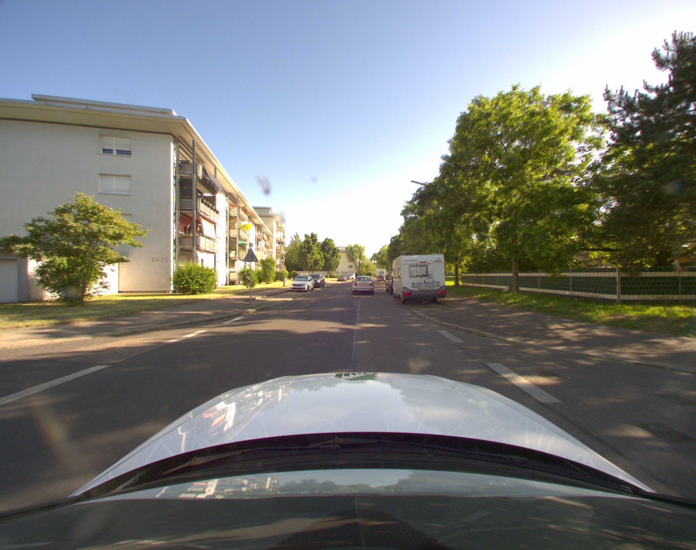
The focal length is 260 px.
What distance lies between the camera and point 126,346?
231 inches

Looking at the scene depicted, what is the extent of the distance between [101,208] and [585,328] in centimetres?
1660

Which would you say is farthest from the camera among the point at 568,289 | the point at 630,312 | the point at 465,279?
the point at 465,279

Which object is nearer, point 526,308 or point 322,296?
point 526,308

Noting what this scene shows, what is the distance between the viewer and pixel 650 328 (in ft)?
21.5

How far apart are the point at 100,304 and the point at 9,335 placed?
219 inches

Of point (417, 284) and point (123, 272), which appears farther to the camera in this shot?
point (123, 272)

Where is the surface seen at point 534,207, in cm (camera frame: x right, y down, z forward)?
(808, -289, 1157)

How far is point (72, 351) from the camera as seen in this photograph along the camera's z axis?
18.1ft

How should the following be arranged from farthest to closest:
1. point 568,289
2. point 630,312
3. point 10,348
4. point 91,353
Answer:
point 568,289
point 630,312
point 10,348
point 91,353

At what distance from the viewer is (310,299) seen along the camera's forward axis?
1668 cm

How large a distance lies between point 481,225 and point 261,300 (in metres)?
13.5

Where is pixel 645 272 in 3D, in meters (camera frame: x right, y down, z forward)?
(12.82, -0.03, 11.41)

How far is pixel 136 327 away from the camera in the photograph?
7910mm

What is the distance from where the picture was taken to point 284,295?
64.8 ft

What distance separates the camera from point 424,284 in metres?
13.2

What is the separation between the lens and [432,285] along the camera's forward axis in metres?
13.1

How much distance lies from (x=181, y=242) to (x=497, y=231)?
21489mm

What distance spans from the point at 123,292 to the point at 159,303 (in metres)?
10.4

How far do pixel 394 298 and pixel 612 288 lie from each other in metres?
10.6

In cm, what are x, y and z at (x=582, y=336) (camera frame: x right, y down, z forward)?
(552, 149, 625)

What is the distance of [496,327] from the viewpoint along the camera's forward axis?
24.0 feet
